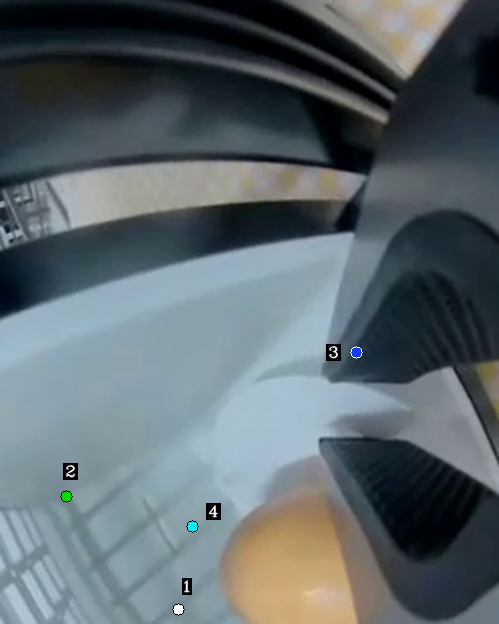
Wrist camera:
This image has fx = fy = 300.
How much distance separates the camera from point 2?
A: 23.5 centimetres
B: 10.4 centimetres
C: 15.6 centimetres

C

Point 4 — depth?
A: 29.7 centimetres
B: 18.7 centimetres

B

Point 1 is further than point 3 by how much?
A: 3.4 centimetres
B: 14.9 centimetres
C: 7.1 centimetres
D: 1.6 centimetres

C

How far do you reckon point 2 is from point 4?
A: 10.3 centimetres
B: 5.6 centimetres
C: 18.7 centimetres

A

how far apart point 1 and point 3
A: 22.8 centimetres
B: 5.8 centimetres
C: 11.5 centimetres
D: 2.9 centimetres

A

